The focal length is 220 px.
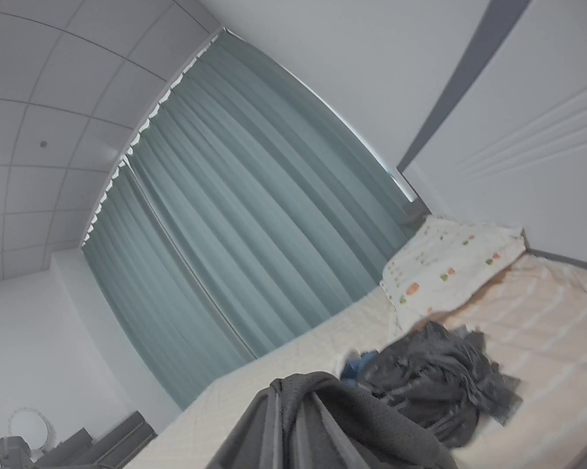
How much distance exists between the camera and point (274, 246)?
1685 mm

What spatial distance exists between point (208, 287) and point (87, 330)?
186.2 cm

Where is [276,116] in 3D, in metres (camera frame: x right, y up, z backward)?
(-0.122, 0.899, -1.641)

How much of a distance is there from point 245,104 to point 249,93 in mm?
99

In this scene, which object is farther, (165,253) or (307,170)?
(165,253)

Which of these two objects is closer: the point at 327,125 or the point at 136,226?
the point at 327,125

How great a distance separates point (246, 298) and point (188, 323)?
761 millimetres

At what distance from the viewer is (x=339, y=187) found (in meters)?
1.55

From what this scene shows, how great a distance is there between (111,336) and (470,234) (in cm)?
343.3

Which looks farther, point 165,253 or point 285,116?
point 165,253

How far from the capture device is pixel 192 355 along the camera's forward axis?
1986 millimetres

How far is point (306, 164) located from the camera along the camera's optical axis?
5.247 feet

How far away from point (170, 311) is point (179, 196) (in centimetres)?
117.2

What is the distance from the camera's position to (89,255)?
8.007 feet

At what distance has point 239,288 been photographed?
1.78 m

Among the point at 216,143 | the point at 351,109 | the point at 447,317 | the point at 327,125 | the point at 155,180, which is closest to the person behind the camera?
the point at 447,317

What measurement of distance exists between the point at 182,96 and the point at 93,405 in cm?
335.9

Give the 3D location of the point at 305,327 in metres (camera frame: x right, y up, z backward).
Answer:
(0.101, -0.721, -1.646)

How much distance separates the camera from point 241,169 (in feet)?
5.67

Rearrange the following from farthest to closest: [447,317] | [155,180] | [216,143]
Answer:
[155,180], [216,143], [447,317]

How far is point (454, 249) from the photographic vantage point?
597 millimetres

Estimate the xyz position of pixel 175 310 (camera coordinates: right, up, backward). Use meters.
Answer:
(-1.191, -0.738, -1.999)

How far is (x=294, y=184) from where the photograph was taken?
5.334 feet
